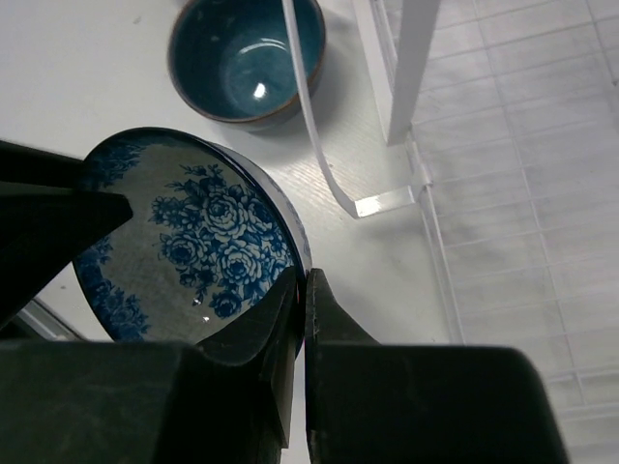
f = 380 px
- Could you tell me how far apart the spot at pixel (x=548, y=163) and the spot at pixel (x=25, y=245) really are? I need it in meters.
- ~0.376 m
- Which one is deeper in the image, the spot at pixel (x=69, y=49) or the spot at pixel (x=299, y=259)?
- The spot at pixel (x=69, y=49)
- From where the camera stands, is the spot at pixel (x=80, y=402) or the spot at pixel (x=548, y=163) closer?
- The spot at pixel (x=80, y=402)
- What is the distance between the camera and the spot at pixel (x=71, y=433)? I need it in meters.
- ~0.029 m
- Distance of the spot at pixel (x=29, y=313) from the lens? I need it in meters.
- ~0.396 m
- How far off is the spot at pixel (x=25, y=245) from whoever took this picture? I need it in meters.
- ~0.134 m
